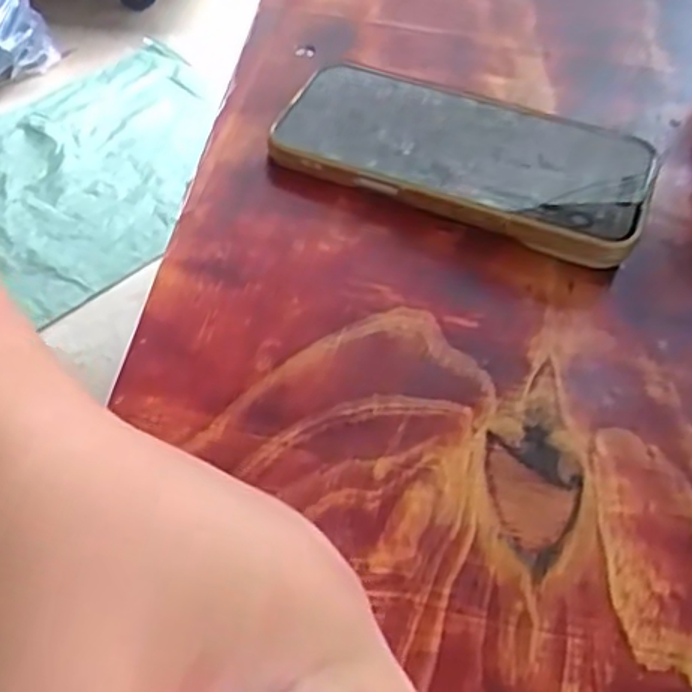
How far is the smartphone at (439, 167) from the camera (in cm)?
35.4
